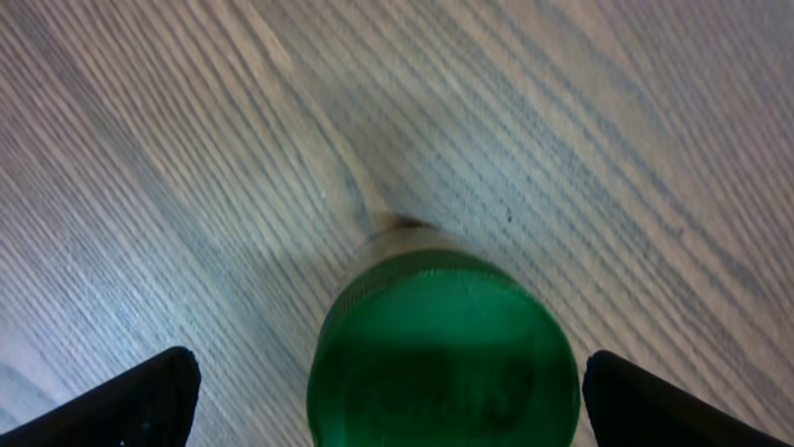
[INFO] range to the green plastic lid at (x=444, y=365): 93 millimetres
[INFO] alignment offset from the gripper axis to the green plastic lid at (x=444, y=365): 12 millimetres to the right and 2 millimetres up
